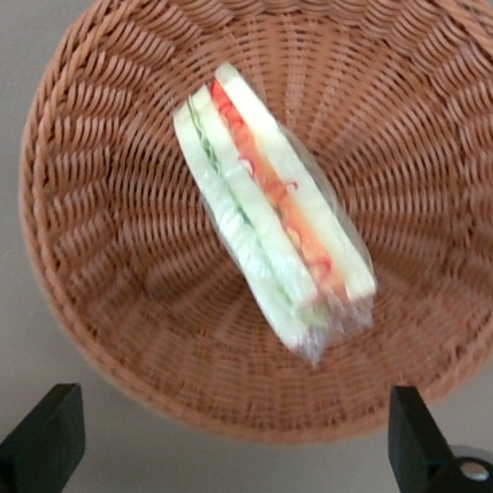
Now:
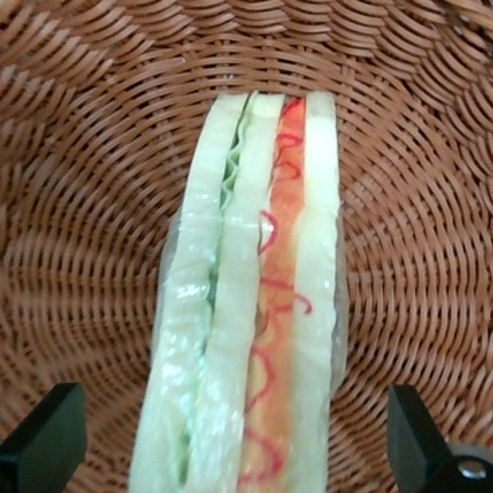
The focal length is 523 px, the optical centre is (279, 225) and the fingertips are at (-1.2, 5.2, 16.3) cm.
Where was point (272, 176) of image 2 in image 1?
[231, 135]
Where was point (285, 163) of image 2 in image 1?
[232, 122]
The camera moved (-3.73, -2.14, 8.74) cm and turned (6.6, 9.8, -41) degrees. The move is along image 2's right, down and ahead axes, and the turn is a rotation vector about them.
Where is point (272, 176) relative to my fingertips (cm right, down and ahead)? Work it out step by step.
In image 1: (231, 135)
Lens distortion: small
Without the rotation = (231, 135) rotated by (-6.6, -9.8, 41) degrees = (199, 150)
Shift in x = 199 - 272 = -73 px
Pixels from centre = 199 - 279 = -80 px
Depth = (focal length * move right - pixels from centre * move ahead) / shift = (523 * (-3.73) - (-80) * 8.74) / (-73) = (-1950.79 - (-699.2)) / (-73) = -1251.59 / (-73) = 17.1 cm
Right of the camera = (x - centre x) * depth / focal length = (272 - 279) * 17.1 / 523 = -0.2 cm
Down from the camera = (y - centre y) * depth / focal length = (176 - 225) * 17.1 / 523 = -1.6 cm
Offset = (right, down, depth) - fingertips = (-0.2, -1.6, 17.1) - (-1.2, 5.2, 16.3) = (1.0, -6.8, 0.8) cm
Between the fingers? no
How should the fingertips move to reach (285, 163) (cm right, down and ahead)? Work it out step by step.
In image 1: (232, 122)
Lens distortion: small
Without the rotation = (232, 122) rotated by (-6.6, -9.8, 41) degrees = (208, 141)
Shift in x = 208 - 285 = -77 px
Pixels from centre = 208 - 279 = -71 px
Depth = (focal length * move right - pixels from centre * move ahead) / shift = (523 * (-3.73) - (-71) * 8.74) / (-77) = (-1950.79 - (-620.54)) / (-77) = -1330.25 / (-77) = 17.3 cm
Right of the camera = (x - centre x) * depth / focal length = (285 - 279) * 17.3 / 523 = 0.2 cm
Down from the camera = (y - centre y) * depth / focal length = (163 - 225) * 17.3 / 523 = -2.1 cm
Offset = (right, down, depth) - fingertips = (0.2, -2.1, 17.3) - (-1.2, 5.2, 16.3) = (1.4, -7.3, 1.0) cm
Between the fingers? no
